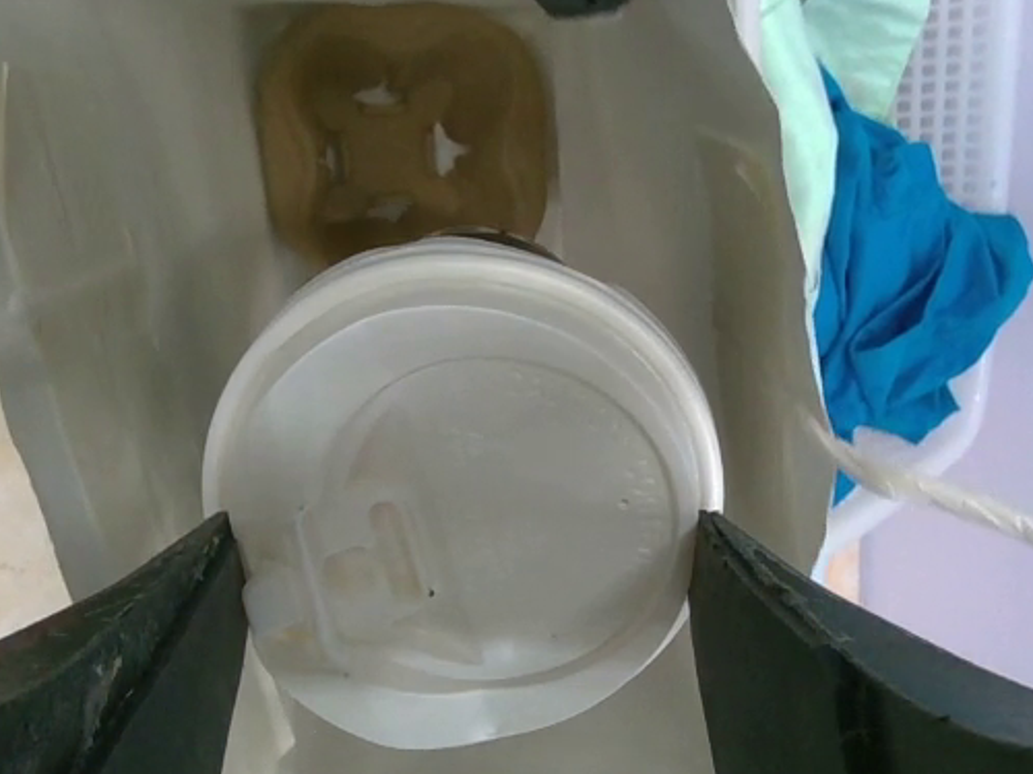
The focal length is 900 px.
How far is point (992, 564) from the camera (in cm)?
68.7
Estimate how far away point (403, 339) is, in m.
0.131
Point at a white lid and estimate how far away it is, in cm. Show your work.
Location: (463, 473)
Endpoints: (384, 250), (551, 723)
Apparent size = √((551 − 384)² + (723 − 250)²) = 502 px
Real size ≈ 8.2 cm
Distance = focal length × real size / apparent size = 900 × 8.2 / 502 = 14.7 cm
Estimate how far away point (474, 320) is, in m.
0.131
